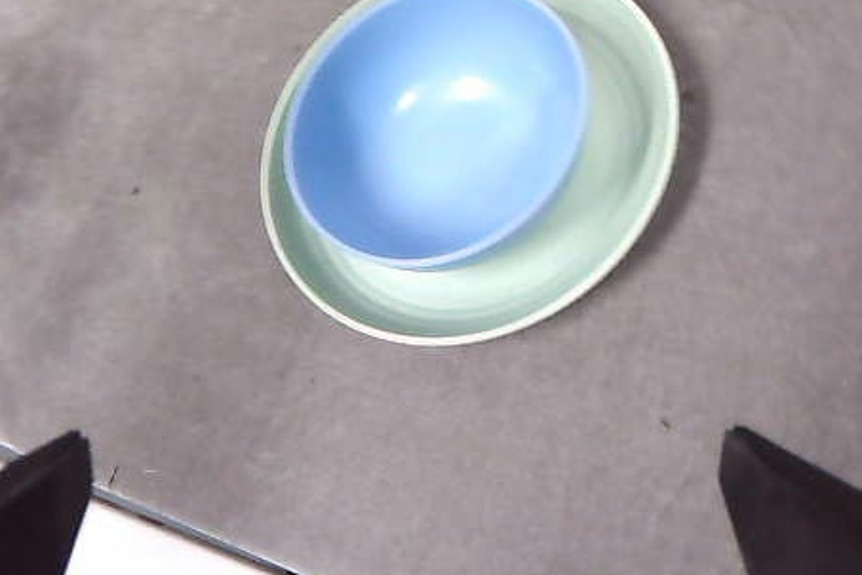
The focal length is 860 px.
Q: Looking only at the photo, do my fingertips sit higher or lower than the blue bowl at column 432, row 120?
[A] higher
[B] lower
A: B
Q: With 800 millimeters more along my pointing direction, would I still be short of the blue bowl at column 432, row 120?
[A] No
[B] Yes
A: A
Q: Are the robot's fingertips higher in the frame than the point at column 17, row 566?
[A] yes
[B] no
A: A
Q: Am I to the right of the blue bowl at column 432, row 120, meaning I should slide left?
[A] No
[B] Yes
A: A
